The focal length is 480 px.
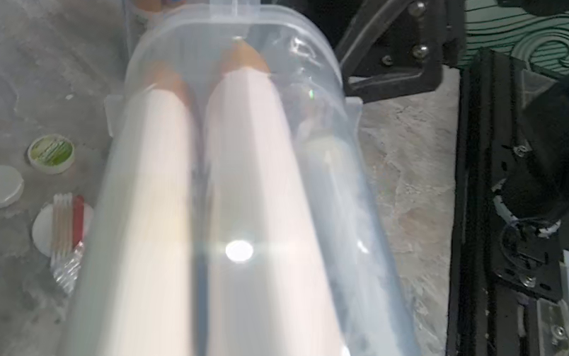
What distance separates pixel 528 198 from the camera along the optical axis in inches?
20.23

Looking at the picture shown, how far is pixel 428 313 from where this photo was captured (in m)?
0.465

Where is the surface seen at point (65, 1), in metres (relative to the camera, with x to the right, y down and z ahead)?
(-0.318, -0.239, 0.647)

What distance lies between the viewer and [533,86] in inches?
29.09

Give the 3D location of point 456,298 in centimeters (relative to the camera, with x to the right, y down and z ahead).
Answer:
(16.3, 10.9, 49.2)

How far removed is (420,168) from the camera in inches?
23.02

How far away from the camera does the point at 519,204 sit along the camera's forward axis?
20.55 inches

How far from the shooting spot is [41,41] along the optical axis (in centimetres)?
58.4

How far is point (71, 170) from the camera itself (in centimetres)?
47.7

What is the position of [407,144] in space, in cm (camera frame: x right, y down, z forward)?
(14.8, -4.0, 60.7)

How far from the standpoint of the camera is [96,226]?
92 mm

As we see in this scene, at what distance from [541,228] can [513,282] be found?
2.95 inches

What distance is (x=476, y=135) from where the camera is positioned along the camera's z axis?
2.089 ft
